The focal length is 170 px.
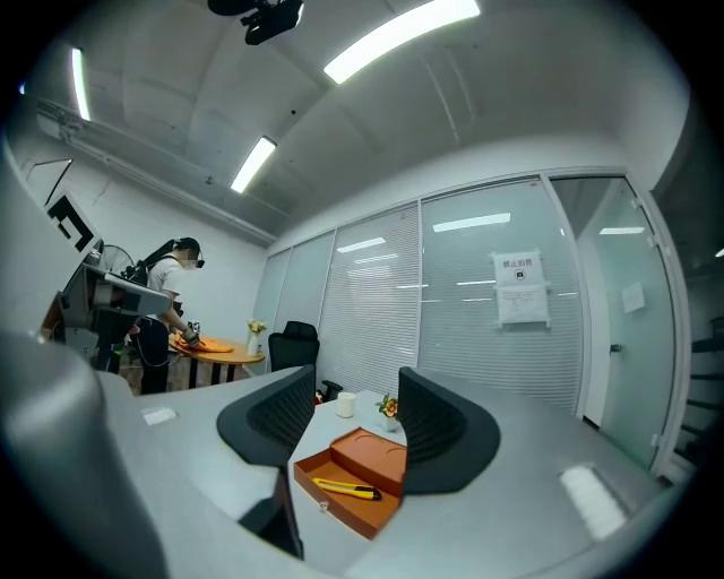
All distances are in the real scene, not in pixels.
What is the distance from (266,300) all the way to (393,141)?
3.200 m

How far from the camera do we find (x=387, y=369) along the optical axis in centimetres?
120.0

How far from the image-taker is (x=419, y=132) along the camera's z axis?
5.553 feet

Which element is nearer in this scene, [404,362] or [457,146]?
[404,362]

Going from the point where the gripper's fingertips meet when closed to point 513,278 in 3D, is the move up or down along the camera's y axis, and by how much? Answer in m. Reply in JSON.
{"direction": "up", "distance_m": 0.095}

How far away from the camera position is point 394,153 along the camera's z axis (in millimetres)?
1883

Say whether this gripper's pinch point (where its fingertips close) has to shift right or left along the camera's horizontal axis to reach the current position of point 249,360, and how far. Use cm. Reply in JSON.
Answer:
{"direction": "left", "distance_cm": 91.3}

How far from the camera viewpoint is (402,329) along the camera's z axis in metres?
1.232

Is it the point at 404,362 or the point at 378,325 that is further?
the point at 378,325

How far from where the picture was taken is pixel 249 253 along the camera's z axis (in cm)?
324.4

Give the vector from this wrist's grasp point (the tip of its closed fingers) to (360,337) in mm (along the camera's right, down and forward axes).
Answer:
(15, 395, 1326)

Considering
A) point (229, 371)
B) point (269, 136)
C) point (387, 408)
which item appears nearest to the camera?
point (387, 408)

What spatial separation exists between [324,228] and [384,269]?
124.9cm

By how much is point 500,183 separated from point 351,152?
2022 mm

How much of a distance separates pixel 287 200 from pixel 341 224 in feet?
6.678

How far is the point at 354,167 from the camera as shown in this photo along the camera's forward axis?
2336 millimetres

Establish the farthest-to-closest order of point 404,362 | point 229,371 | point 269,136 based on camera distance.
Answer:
point 269,136, point 229,371, point 404,362

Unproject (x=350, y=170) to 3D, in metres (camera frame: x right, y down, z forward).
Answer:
(-0.144, -1.809, 2.392)

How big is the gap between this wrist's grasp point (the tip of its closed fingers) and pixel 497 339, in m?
1.146

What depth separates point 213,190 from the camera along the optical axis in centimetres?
254.7

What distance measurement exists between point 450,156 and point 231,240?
3.921m

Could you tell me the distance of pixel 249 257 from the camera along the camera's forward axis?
323.2 centimetres

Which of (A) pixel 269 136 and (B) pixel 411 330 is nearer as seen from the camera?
(B) pixel 411 330

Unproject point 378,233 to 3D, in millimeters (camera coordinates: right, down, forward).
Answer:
(190, -519, 1663)

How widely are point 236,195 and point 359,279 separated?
3298mm

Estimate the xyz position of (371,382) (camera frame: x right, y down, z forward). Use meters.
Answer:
(0.097, 0.766, 1.238)

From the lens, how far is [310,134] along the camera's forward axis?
188.9cm
